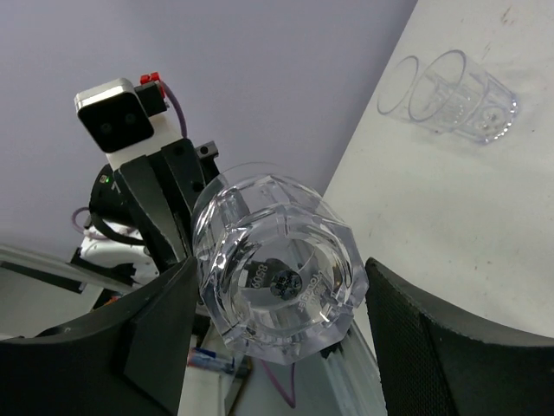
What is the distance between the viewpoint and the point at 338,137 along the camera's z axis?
2.664 ft

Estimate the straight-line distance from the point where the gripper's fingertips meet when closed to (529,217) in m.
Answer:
0.284

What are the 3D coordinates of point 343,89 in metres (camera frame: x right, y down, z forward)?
(0.135, -0.282, 0.774)

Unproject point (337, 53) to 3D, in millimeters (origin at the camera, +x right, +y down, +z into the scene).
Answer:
(117, -351, 744)

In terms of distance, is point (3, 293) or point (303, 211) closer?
point (303, 211)

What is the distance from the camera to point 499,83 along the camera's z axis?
1.201ft

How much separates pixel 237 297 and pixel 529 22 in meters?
0.480

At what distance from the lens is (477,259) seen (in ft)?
1.153

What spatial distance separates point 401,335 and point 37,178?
0.865 m

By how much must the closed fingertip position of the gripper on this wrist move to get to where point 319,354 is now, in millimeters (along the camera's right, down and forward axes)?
(62, 220, 425)

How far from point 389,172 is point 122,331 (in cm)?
55.5

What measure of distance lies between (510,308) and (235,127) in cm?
62.5

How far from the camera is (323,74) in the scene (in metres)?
0.754

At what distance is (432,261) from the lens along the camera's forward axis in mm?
411

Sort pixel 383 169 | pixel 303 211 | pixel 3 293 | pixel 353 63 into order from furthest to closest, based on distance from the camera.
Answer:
pixel 3 293 > pixel 353 63 > pixel 383 169 > pixel 303 211

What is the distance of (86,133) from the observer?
717mm

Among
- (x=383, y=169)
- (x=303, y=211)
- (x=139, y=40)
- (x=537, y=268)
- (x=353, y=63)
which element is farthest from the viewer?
(x=353, y=63)

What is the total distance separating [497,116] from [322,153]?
0.480 metres

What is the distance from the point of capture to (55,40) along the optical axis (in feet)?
2.129

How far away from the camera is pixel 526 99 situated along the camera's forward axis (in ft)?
1.187

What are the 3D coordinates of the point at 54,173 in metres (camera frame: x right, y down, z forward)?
(-0.502, -0.087, 0.735)

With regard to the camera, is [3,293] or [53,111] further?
[3,293]

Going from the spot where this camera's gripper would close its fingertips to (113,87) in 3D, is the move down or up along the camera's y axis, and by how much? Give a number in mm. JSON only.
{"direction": "up", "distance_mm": 105}

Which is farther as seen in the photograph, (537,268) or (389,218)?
(389,218)

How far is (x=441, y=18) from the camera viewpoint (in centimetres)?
58.1

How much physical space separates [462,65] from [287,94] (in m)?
0.463

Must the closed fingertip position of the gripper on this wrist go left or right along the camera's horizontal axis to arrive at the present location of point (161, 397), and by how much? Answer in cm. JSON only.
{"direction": "left", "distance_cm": 3.0}
